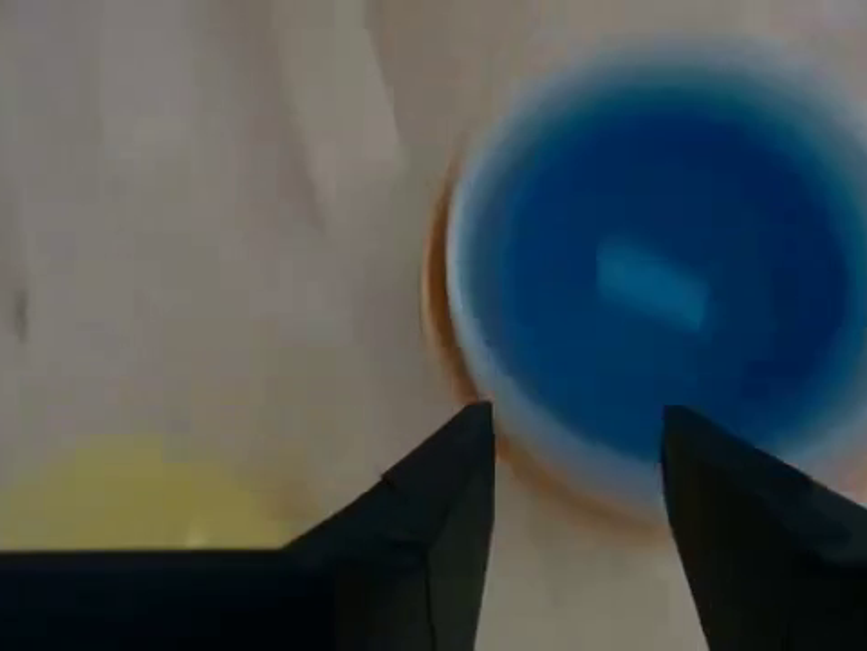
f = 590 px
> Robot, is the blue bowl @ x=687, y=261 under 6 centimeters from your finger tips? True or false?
false
